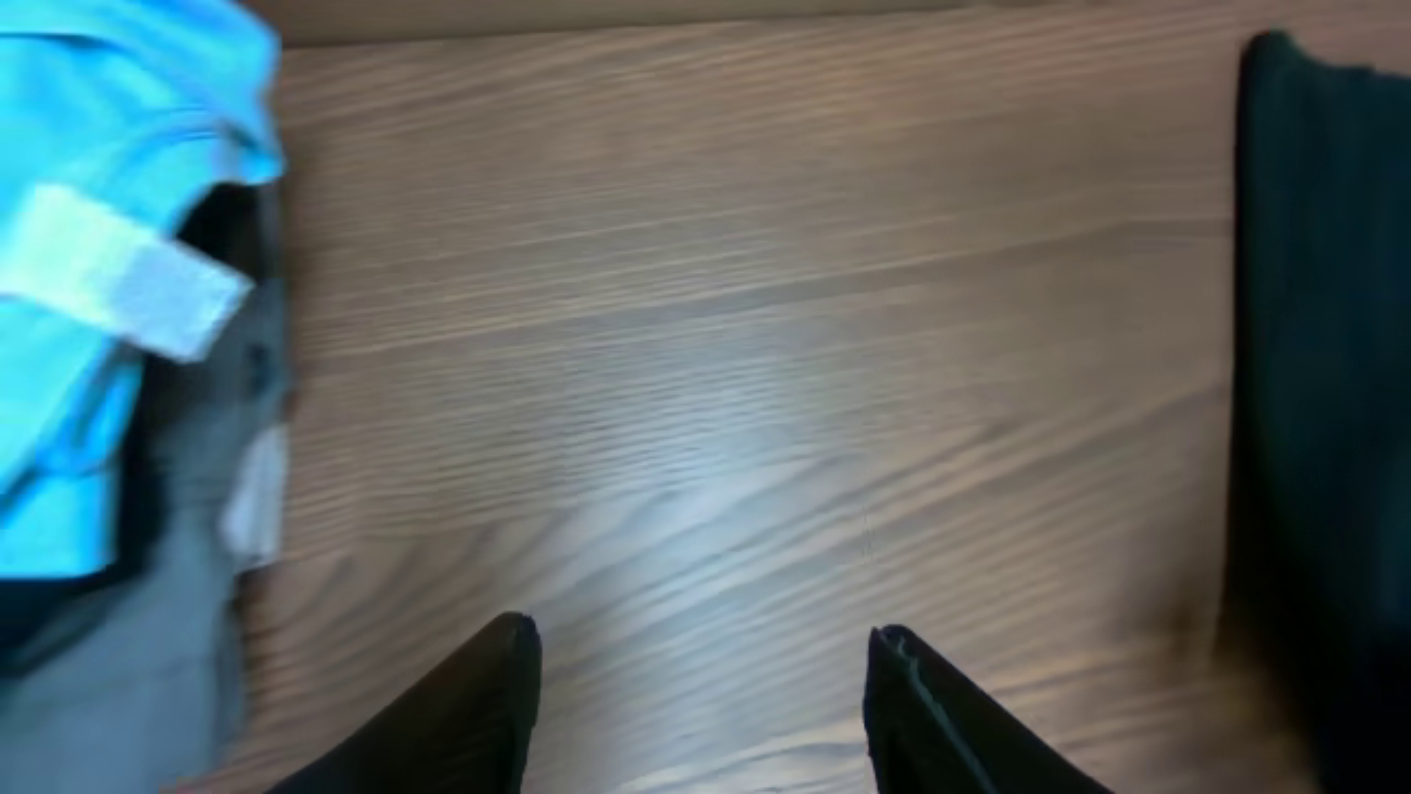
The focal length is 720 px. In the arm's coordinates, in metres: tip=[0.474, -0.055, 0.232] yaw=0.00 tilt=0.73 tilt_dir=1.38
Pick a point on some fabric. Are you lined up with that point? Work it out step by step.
Fabric: pixel (1319, 508)
Spot straight below the gripper: (612, 607)
Error right in the picture ≈ 0.384 m
Error up in the picture ≈ 0.054 m
Picture right, in the arm's axes = (cos(yaw), sin(yaw)) = (cos(0.00), sin(0.00)) = (1.000, 0.000)
Picture up, in the arm's axes = (-sin(yaw), cos(yaw)) = (0.000, 1.000)
Move = error right × picture right + error up × picture up = 0.384 × (1.000, 0.000) + 0.054 × (0.000, 1.000) = (0.384, 0.054) m
Goal = tip + move = (0.474, -0.055) + (0.384, 0.054) = (0.858, -0.001) m
Distance to move = √(0.384² + 0.054²) = 0.388 m
Lined up (within 0.02 m)? 0.388 ≥ 0.02, so no
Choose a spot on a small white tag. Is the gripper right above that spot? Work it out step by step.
Small white tag: pixel (95, 265)
Spot straight below the gripper: (612, 607)
Error right in the picture ≈ -0.136 m
Error up in the picture ≈ 0.081 m
Picture right, in the arm's axes = (cos(yaw), sin(yaw)) = (cos(0.00), sin(0.00)) = (1.000, 0.000)
Picture up, in the arm's axes = (-sin(yaw), cos(yaw)) = (0.000, 1.000)
Move = error right × picture right + error up × picture up = -0.136 × (1.000, 0.000) + 0.081 × (0.000, 1.000) = (-0.136, 0.081) m
Goal = tip + move = (0.474, -0.055) + (-0.136, 0.081) = (0.338, 0.026) m
Distance to move = √((-0.136)² + 0.081²) = 0.158 m
Lined up (within 0.02 m)? 0.158 ≥ 0.02, so no
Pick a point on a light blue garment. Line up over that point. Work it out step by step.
Light blue garment: pixel (135, 76)
Spot straight below the gripper: (612, 607)
Error right in the picture ≈ -0.143 m
Error up in the picture ≈ 0.140 m
Picture right, in the arm's axes = (cos(yaw), sin(yaw)) = (cos(0.00), sin(0.00)) = (1.000, 0.000)
Picture up, in the arm's axes = (-sin(yaw), cos(yaw)) = (0.000, 1.000)
Move = error right × picture right + error up × picture up = -0.143 × (1.000, 0.000) + 0.140 × (0.000, 1.000) = (-0.143, 0.140) m
Goal = tip + move = (0.474, -0.055) + (-0.143, 0.140) = (0.331, 0.085) m
Distance to move = √((-0.143)² + 0.140²) = 0.200 m
Lined up to begin with (within 0.02 m)? 0.200 ≥ 0.02, so no
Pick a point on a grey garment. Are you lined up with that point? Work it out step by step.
Grey garment: pixel (124, 713)
Spot straight below the gripper: (612, 607)
Error right in the picture ≈ -0.155 m
Error up in the picture ≈ -0.033 m
Picture right, in the arm's axes = (cos(yaw), sin(yaw)) = (cos(0.00), sin(0.00)) = (1.000, 0.000)
Picture up, in the arm's axes = (-sin(yaw), cos(yaw)) = (0.000, 1.000)
Move = error right × picture right + error up × picture up = -0.155 × (1.000, 0.000) + (-0.033) × (0.000, 1.000) = (-0.155, -0.033) m
Goal = tip + move = (0.474, -0.055) + (-0.155, -0.033) = (0.319, -0.088) m
Distance to move = √((-0.155)² + (-0.033)²) = 0.158 m
Lined up (within 0.02 m)? 0.158 ≥ 0.02, so no
